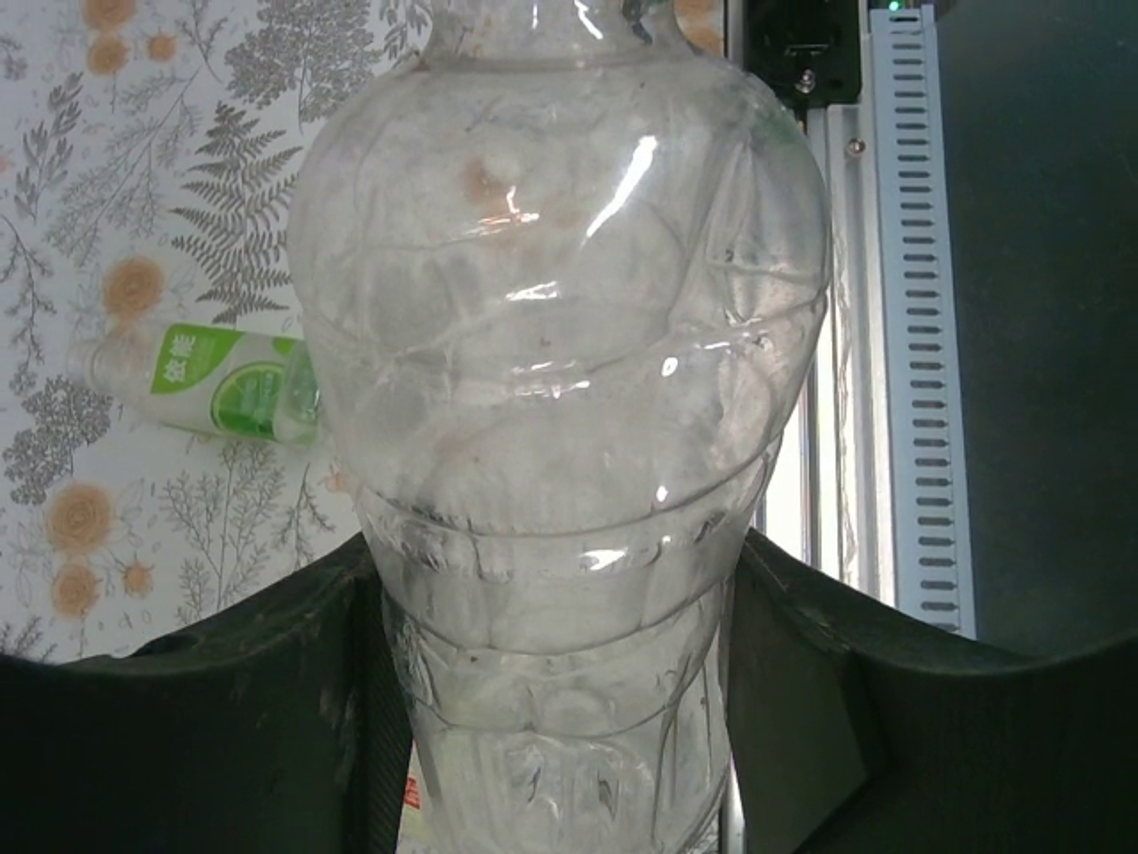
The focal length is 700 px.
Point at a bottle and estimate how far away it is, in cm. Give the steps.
Pixel: (216, 381)
Edge pixels: (188, 428), (202, 326)
Apparent size = √((202 − 188)² + (428 − 326)²) = 103 px
Real size ≈ 5.5 cm
Depth = focal length × real size / apparent size = 700 × 5.5 / 103 = 37.4 cm
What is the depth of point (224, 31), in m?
0.474
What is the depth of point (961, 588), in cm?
37.2
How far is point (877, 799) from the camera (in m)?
0.062
